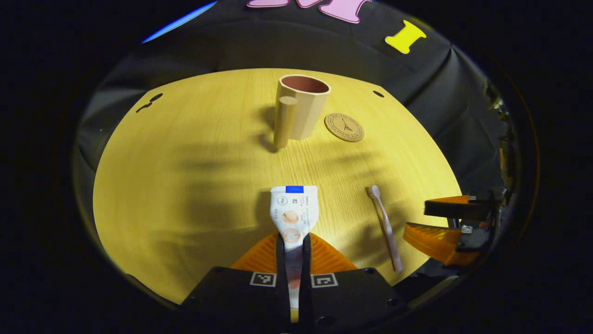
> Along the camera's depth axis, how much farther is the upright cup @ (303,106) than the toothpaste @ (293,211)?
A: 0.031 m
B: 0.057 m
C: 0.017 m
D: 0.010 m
B
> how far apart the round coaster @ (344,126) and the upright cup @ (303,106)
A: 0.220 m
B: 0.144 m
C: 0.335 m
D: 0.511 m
B
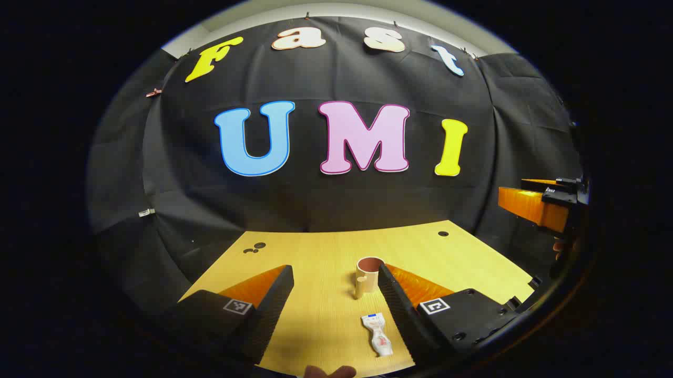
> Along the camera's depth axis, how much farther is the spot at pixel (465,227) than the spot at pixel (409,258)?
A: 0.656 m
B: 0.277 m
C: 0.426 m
B
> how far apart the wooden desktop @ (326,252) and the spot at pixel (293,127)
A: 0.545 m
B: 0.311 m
A
